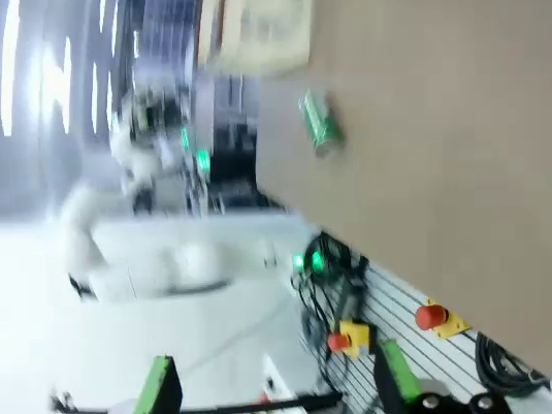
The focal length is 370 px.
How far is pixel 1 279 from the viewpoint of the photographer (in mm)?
1518

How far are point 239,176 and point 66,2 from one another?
294.1cm

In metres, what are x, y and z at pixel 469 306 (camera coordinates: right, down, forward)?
(0.226, 0.112, 0.383)

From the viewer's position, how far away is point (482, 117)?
361 mm

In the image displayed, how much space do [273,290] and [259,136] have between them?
1.03 meters

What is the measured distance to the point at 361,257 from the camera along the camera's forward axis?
85.2cm

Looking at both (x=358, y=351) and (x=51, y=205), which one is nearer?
(x=358, y=351)

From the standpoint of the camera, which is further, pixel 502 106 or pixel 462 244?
pixel 462 244

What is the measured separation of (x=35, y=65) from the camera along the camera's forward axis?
110.60 inches

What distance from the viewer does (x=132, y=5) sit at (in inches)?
206.76

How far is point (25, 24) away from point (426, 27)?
344.0cm

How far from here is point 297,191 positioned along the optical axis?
2.864ft

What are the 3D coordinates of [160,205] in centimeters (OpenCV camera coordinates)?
(-114.3, -1.8, 358.2)

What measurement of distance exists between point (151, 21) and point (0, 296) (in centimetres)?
523.0

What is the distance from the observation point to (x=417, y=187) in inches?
18.67

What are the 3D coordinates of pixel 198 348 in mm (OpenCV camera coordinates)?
(-414, 749, 1862)

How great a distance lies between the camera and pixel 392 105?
517mm

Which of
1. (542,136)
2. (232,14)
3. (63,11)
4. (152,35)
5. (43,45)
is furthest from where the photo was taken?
(152,35)

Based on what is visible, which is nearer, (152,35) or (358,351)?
(358,351)

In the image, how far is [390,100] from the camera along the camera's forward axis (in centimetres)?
52.3

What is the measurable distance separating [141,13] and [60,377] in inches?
220.21

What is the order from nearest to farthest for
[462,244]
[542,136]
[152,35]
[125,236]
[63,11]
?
[542,136] → [462,244] → [125,236] → [63,11] → [152,35]

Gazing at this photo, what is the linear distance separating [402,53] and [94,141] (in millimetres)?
5087
